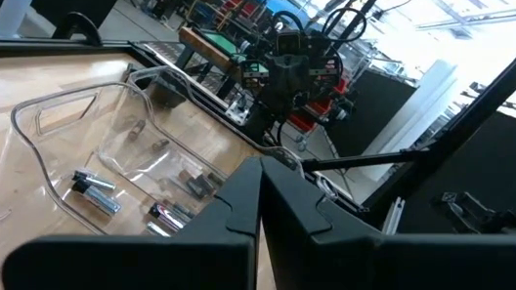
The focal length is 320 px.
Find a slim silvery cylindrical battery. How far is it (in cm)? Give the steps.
Location: (96, 196)
Edges: (76, 182), (116, 212)
Size in the image = √((116 − 76)² + (212 − 182)²) = 50 px
True size ≈ 5.1 cm
Distance from the camera = focal length × true size ÷ size in the image = 320 × 5.1 ÷ 50 = 32.6 cm
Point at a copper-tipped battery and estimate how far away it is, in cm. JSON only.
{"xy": [139, 127], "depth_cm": 51.3}
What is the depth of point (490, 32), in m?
3.96
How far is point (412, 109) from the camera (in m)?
3.91
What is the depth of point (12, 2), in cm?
226.8
